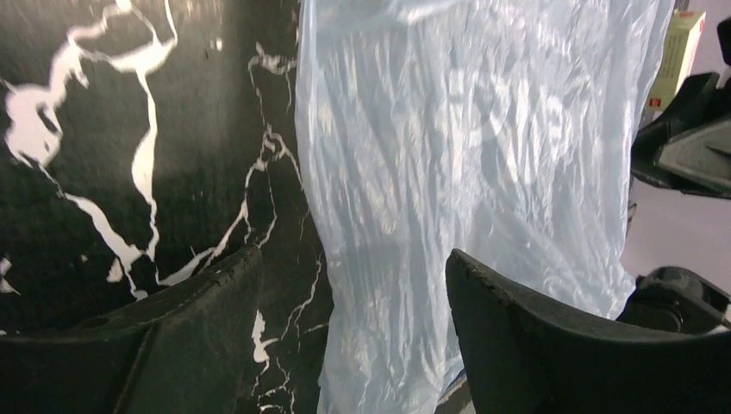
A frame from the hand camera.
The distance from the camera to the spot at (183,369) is 8 cm.
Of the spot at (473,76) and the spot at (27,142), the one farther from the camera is the spot at (473,76).
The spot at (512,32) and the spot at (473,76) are 4 cm apart.
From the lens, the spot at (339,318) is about 20 cm away.
